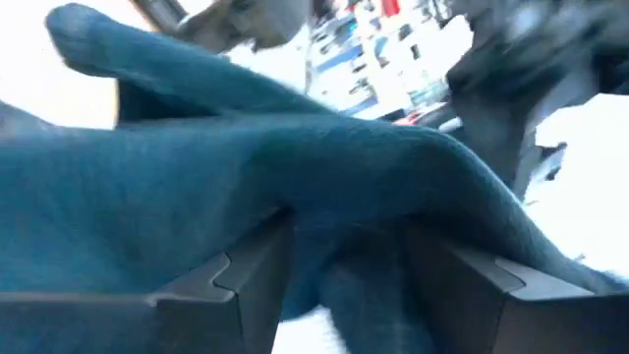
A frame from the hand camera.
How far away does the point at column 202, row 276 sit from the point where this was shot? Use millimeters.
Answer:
63 mm.
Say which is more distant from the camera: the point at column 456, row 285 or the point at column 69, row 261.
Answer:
I think the point at column 69, row 261.
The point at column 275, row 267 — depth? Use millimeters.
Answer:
Close to 89 mm.
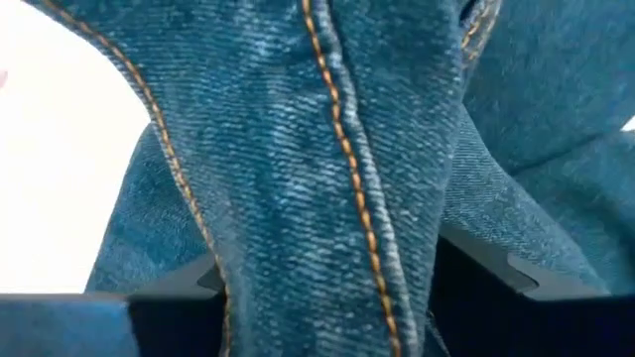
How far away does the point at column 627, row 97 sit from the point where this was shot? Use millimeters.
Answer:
185 mm.
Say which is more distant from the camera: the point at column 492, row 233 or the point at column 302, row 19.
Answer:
I think the point at column 492, row 233.
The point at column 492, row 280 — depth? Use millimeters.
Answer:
Close to 65 mm.
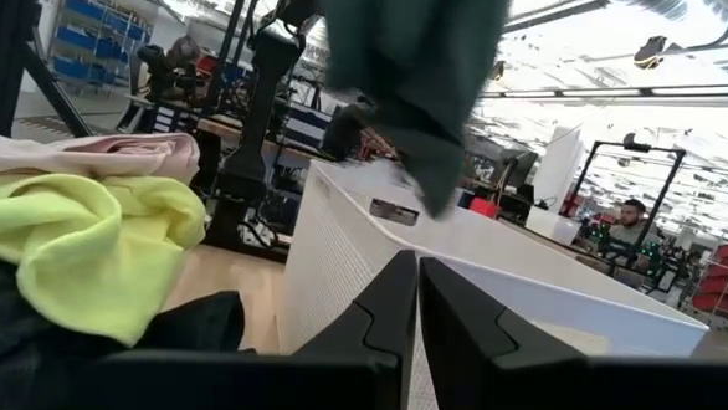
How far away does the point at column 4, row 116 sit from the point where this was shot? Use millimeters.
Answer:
598 mm.
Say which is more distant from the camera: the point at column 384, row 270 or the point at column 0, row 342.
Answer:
I think the point at column 0, row 342.
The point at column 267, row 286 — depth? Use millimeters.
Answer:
Close to 638 mm.
